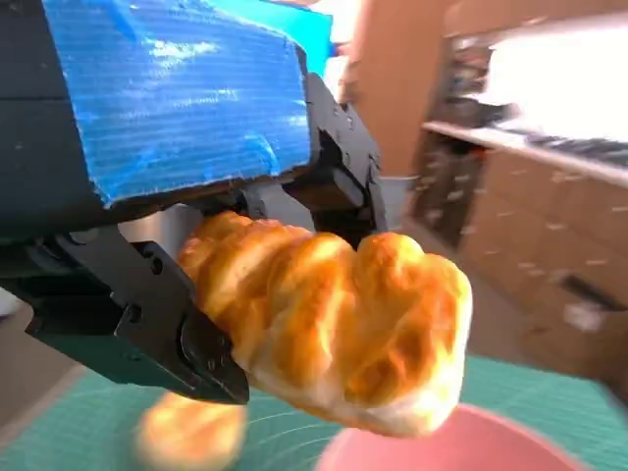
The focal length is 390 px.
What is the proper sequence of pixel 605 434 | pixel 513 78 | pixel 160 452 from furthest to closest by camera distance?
pixel 513 78, pixel 605 434, pixel 160 452

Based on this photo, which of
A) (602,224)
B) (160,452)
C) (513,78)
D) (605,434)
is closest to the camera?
(160,452)

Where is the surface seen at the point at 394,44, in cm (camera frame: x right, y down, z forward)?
(60.9, -143.2, 283.0)

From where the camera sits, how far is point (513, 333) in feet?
5.873

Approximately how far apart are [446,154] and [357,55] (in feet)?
3.241

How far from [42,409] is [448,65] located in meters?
3.188

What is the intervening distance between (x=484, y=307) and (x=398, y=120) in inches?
64.75

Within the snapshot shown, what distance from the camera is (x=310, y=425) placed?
360 mm

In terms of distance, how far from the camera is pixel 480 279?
2341 mm

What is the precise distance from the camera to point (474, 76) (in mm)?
2756

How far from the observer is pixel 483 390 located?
1.451 ft

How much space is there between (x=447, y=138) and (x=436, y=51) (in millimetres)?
695

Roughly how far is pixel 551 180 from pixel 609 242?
0.433 meters

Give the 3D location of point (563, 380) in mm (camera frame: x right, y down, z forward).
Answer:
(318, 180, 482)

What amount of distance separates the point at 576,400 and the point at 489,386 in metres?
0.106

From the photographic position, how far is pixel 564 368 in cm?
155.6

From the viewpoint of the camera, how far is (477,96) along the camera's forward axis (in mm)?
2746

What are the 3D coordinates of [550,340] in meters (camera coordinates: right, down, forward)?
(1.015, 0.439, 1.625)

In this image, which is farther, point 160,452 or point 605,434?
point 605,434

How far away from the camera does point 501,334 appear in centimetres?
176.3

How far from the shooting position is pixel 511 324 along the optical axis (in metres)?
1.868

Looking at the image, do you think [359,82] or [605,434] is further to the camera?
[359,82]

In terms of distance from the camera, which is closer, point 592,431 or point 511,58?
point 592,431
